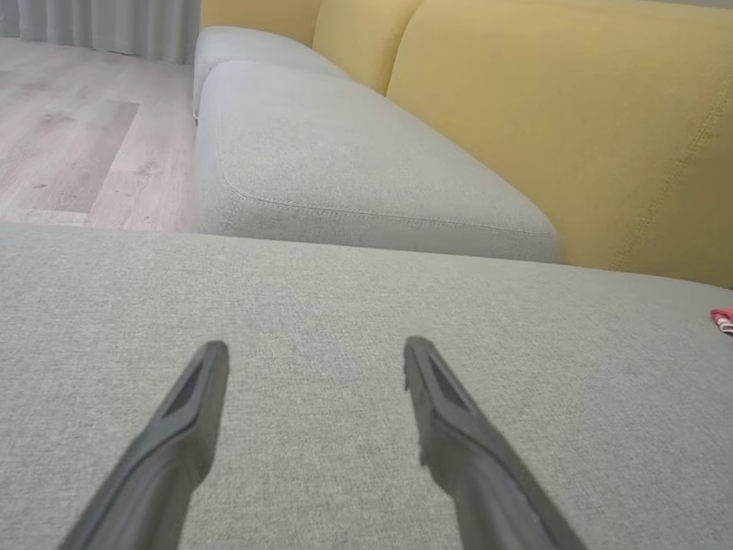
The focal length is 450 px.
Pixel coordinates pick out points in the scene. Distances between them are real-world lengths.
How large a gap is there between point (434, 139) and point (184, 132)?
127.7 centimetres

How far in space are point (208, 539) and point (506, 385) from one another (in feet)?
0.608

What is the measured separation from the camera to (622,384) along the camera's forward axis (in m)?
0.300

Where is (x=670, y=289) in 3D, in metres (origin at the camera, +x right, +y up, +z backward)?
(0.336, -0.017, -0.529)

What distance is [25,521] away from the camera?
13.5 cm

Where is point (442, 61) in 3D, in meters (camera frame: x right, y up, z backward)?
(0.196, 0.566, -1.262)

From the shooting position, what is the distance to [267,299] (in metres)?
0.290

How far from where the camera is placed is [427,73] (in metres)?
1.331

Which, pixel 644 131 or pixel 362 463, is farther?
pixel 644 131

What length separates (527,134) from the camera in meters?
0.917

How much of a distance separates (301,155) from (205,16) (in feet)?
7.599

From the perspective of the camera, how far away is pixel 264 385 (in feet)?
0.718

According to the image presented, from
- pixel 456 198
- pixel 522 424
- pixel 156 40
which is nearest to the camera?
pixel 522 424

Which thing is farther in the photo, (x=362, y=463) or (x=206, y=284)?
(x=206, y=284)

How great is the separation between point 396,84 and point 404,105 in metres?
0.120

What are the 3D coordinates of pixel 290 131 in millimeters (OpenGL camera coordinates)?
(-126, 234, -741)

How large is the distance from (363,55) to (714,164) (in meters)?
1.388

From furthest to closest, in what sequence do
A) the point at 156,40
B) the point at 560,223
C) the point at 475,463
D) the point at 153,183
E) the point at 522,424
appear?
the point at 156,40 → the point at 153,183 → the point at 560,223 → the point at 522,424 → the point at 475,463

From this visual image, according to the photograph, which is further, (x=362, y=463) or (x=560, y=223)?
(x=560, y=223)

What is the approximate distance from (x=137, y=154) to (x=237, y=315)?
4.815ft

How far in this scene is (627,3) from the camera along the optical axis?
32.58 inches

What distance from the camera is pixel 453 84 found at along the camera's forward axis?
1.200m

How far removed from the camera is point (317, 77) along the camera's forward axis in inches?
51.44
